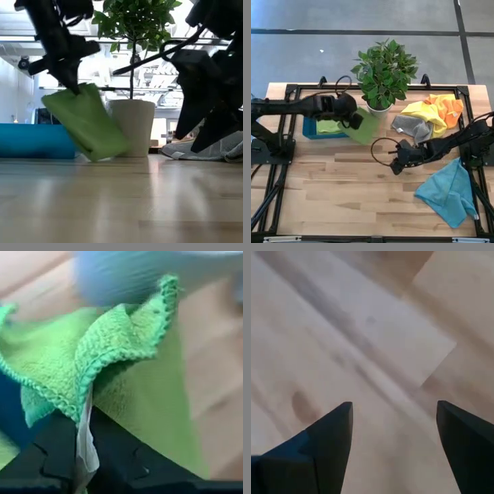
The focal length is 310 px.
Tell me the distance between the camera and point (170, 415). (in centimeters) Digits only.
25.8
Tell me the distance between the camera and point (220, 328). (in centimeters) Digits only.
29.9
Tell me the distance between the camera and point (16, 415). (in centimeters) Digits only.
23.4
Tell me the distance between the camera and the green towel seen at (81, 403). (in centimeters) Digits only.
9.4
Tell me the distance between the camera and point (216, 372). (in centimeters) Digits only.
28.9
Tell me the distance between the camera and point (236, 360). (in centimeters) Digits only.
29.6
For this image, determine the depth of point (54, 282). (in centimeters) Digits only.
26.9
